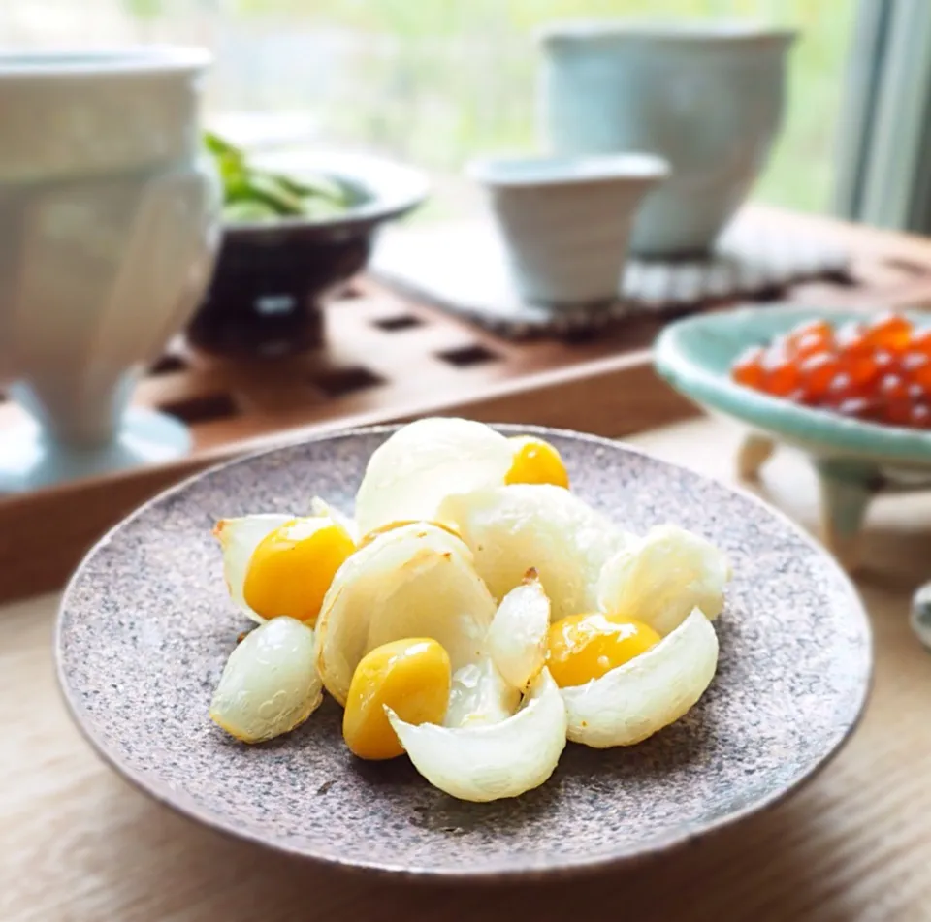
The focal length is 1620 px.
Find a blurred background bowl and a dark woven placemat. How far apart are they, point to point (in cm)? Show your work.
Blurred background bowl: pixel (299, 255), depth ≈ 48.3 cm
Dark woven placemat: pixel (646, 285), depth ≈ 56.3 cm
Gap across the image ≈ 11.2 cm
Depth gap = 56.3 - 48.3 = 8.0 cm
Straight-line distance = √(gap across the image² + depth gap²) = √(11.2² + 8.0²) = 13.8 cm
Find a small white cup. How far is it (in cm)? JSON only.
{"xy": [566, 221], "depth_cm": 52.2}
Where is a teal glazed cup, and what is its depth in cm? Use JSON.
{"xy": [669, 113], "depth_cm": 56.6}
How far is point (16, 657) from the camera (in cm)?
38.5
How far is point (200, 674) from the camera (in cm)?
35.1
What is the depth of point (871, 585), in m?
0.409
